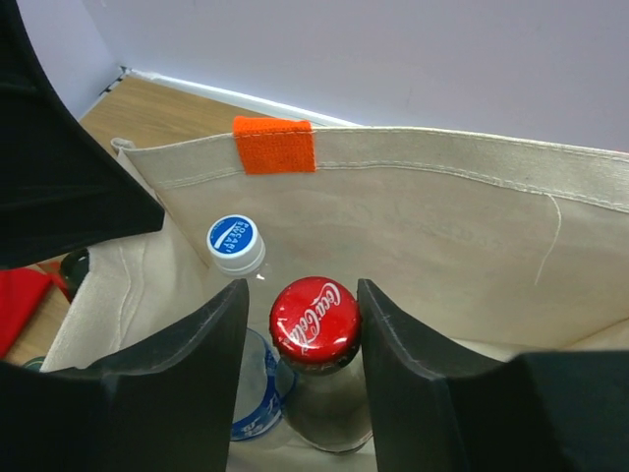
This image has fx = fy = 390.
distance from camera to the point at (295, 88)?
54.6 cm.

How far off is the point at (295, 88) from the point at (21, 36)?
46.7 cm.

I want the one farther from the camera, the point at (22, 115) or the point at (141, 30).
The point at (141, 30).

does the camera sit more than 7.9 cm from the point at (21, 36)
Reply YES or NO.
YES.

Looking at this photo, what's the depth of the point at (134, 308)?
17.5 cm.

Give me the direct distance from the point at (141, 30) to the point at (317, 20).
31.0 cm.

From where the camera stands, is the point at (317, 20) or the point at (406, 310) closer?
The point at (406, 310).

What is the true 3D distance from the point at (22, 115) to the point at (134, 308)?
8.9 cm.

